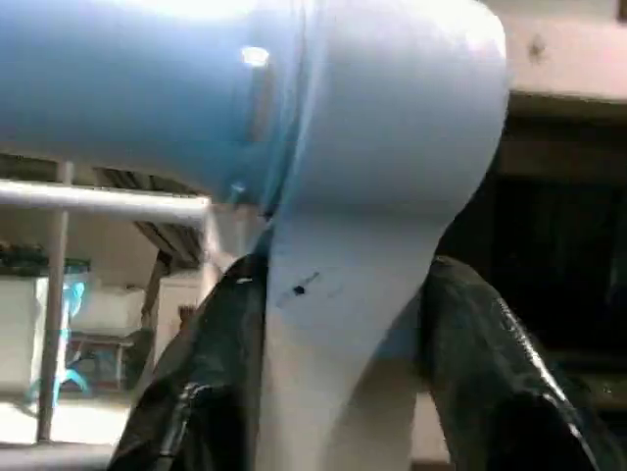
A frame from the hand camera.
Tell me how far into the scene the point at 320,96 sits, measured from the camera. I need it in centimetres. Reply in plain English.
That's 7.2 cm.
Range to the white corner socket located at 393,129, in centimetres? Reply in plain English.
Approximately 7.5 cm.
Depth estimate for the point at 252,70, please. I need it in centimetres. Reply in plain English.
Roughly 7.5 cm.
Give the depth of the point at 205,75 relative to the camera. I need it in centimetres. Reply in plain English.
The camera is 7.5 cm from the point at 205,75.
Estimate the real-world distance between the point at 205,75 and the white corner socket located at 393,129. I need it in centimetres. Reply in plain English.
roughly 3.8 cm
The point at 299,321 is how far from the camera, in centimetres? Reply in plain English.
About 8.6 cm from the camera.
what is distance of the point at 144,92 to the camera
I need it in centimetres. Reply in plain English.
Its depth is about 7.5 cm.
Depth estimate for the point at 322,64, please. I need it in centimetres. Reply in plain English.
Looks like 7.1 cm.
